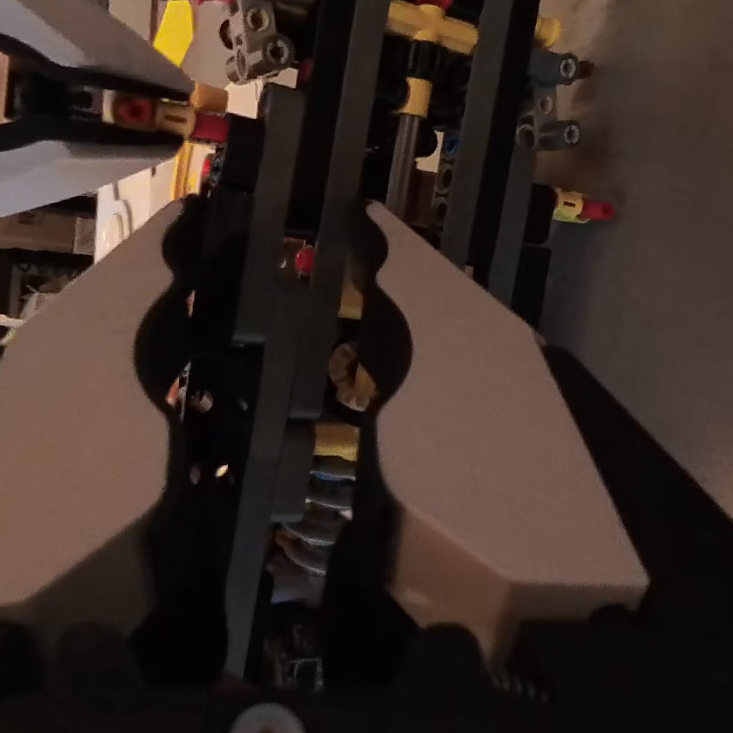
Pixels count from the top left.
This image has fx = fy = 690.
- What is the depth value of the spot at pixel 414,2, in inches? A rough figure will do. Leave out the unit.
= 6
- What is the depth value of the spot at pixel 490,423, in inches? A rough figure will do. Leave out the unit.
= 3
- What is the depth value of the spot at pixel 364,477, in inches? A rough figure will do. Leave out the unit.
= 3
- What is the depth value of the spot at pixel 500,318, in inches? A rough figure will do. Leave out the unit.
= 4
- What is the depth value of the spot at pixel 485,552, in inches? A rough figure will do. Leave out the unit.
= 3
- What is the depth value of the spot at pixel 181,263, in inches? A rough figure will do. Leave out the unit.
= 4
